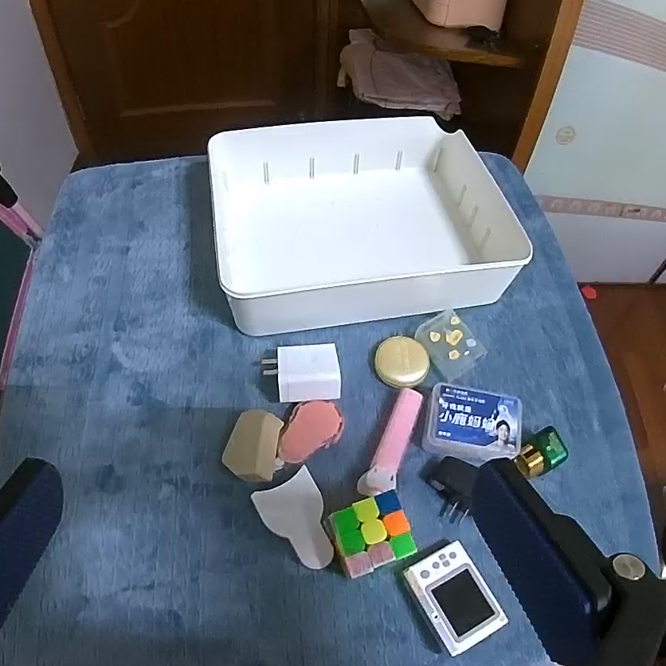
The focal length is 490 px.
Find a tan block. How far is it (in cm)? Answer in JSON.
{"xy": [252, 443], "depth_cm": 40.4}
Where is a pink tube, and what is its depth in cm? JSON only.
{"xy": [393, 438], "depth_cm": 40.6}
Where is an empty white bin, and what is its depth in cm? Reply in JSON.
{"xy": [363, 236], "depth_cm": 56.0}
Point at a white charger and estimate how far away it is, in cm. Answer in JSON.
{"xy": [307, 371], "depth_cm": 42.5}
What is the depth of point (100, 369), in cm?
47.8
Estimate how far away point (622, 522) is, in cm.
35.4
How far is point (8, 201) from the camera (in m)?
0.69
